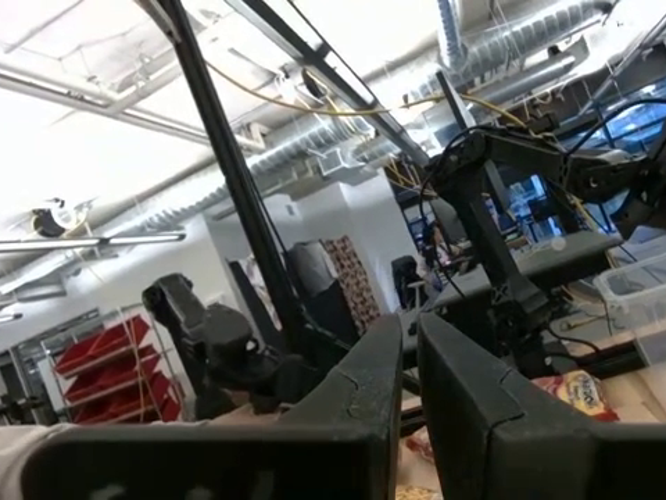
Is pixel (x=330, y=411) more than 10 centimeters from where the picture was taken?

No

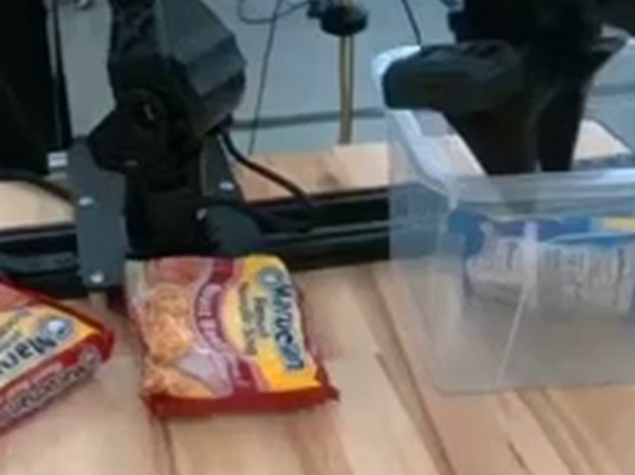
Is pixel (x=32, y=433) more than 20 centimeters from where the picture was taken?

Yes

